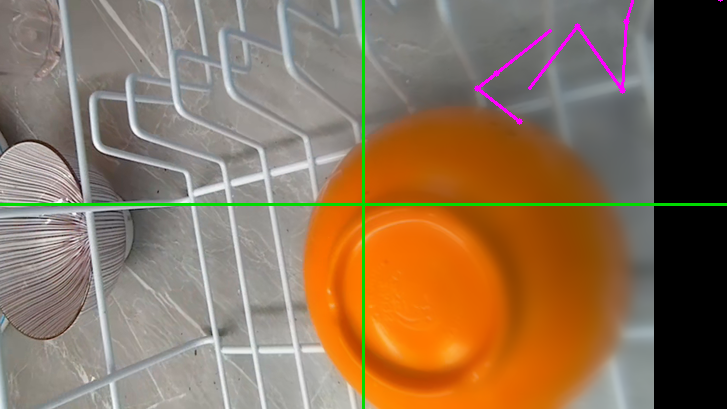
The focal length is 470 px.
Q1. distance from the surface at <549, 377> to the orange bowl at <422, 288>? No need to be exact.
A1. Roughly 42 millimeters.

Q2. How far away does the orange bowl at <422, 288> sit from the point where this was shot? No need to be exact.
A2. It's roughly 144 millimeters from the lens.

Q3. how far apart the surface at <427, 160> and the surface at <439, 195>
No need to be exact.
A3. About 13 millimeters apart.

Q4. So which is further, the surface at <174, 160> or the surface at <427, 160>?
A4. My answer is the surface at <174, 160>.

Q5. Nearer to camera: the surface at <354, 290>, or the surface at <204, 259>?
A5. Going with the surface at <354, 290>.

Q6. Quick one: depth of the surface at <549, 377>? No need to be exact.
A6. 143 millimeters.

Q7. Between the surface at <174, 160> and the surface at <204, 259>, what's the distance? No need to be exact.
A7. Roughly 63 millimeters in a straight line.

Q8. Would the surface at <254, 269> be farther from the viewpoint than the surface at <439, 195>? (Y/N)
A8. Y

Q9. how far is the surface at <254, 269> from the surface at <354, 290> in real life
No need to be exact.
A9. My estimate is 125 millimeters.

